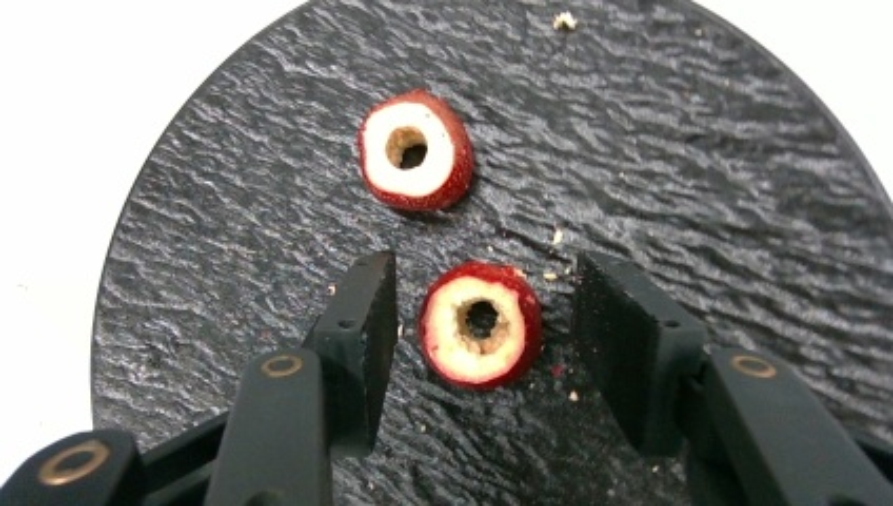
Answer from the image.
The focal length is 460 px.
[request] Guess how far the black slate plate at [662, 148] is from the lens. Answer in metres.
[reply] 0.114 m
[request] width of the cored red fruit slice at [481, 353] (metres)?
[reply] 0.028 m
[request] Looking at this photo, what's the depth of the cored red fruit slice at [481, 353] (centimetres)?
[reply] 10.7 cm
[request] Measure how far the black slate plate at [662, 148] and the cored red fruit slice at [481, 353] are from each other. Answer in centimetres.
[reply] 6.8 cm
